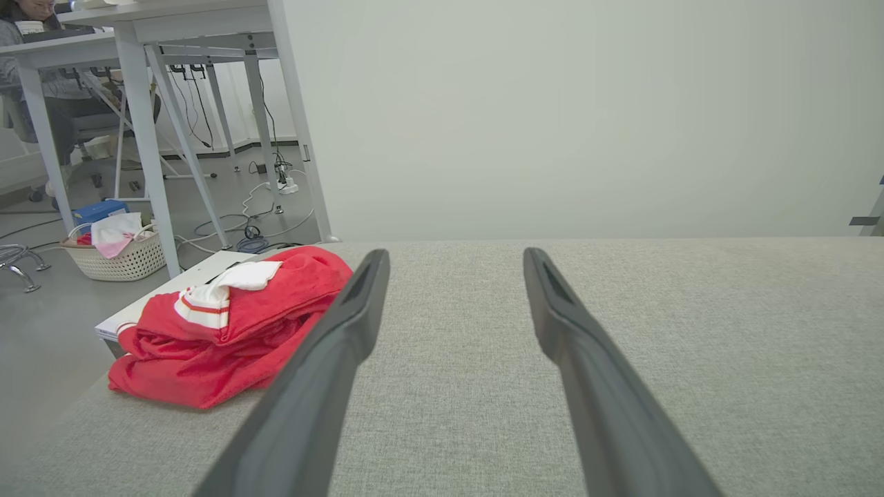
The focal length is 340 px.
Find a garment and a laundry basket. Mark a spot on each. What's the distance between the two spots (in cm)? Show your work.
Garment: pixel (235, 324), depth ≈ 24.4 cm
Laundry basket: pixel (121, 251), depth ≈ 105.0 cm
Gap in the image plane ≈ 88.3 cm
Depth gap = 105.0 − 24.4 = 80.6 cm
Straight-line distance = √(gap in the image plane² + depth gap²) = √(88.3² + 80.6²) = 119.6 cm
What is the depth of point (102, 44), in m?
0.92
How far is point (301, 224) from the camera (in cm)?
152.9
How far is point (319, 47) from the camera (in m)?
0.60
